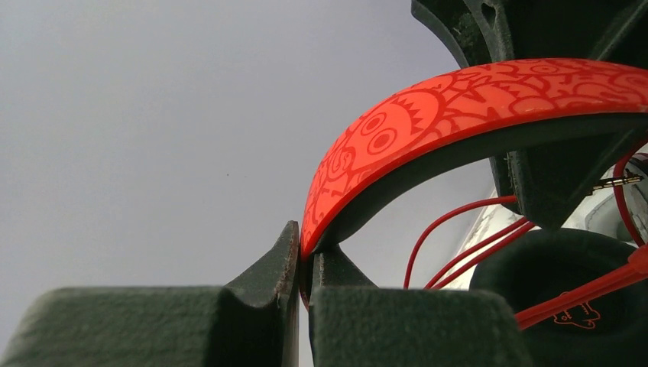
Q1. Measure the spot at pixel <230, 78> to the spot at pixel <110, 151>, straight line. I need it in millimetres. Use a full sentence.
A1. A string stretched from the spot at pixel <230, 78> to the spot at pixel <110, 151> would measure 226 millimetres.

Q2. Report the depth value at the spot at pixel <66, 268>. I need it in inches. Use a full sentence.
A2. The estimated depth of the spot at pixel <66, 268> from the camera is 19.8 inches.

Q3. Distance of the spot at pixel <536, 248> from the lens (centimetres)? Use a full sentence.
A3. The spot at pixel <536, 248> is at a depth of 18.4 centimetres.

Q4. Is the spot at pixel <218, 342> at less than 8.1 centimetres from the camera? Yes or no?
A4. Yes.

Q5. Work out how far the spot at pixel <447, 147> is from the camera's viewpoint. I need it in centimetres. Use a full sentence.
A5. The camera sees the spot at pixel <447, 147> at a depth of 8.2 centimetres.

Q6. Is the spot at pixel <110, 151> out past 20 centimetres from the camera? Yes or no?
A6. Yes.

